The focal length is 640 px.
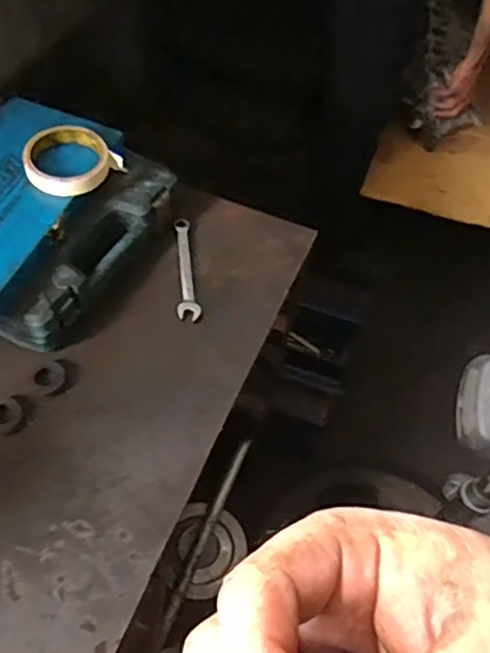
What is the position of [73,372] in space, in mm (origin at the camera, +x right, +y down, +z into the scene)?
(-183, 49, 676)

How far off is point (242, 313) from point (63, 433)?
0.790 ft

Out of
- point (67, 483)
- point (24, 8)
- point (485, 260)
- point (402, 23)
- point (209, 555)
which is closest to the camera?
point (67, 483)

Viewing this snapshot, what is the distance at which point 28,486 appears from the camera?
62.1cm

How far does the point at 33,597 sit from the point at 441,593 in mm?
477

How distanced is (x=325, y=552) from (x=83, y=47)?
1646 mm

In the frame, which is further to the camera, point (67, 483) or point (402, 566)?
point (67, 483)

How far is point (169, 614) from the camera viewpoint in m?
1.091

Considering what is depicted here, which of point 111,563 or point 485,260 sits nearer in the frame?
point 111,563

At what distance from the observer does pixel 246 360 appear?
72.2 cm

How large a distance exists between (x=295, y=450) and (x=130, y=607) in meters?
0.777

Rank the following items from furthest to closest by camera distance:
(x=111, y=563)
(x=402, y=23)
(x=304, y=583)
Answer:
(x=402, y=23) → (x=111, y=563) → (x=304, y=583)

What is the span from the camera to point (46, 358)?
67.5 centimetres

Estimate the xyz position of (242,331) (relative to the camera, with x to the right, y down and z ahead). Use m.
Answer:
(-0.003, 0.006, 0.733)

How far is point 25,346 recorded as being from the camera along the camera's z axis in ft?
2.202

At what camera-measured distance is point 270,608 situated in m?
0.145

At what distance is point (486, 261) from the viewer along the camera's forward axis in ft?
5.866

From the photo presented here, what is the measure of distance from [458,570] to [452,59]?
1745 millimetres

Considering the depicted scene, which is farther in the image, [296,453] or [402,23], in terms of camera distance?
[402,23]

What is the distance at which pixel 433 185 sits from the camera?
5.705 feet

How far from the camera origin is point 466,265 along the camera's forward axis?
5.907 ft

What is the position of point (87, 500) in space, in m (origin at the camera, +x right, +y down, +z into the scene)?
(-0.152, 0.168, 0.610)

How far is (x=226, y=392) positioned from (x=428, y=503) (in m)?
0.923
